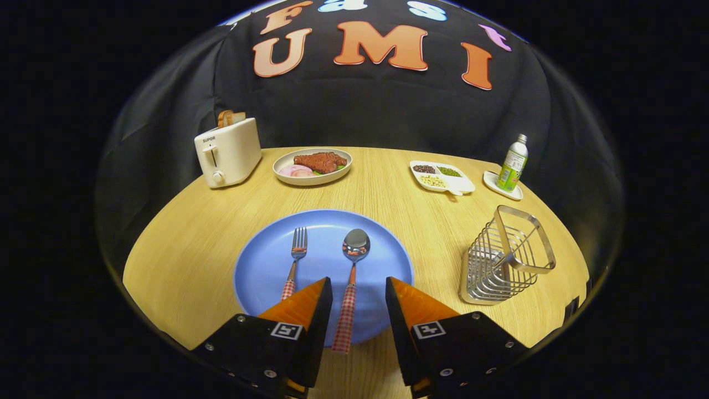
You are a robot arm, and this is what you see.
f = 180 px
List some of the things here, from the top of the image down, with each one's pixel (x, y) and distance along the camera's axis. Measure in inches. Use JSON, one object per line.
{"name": "white toaster", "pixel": [227, 155], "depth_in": 12.3}
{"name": "white divided plate", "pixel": [287, 159], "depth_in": 17.8}
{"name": "brown fried meat", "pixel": [326, 162], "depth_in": 16.5}
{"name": "white divided plate", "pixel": [489, 178], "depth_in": 17.1}
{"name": "white divided plate", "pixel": [462, 185], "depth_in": 14.5}
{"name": "fork with checkered handle", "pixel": [299, 245], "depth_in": 8.9}
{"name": "blue plate", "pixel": [262, 267], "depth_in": 7.4}

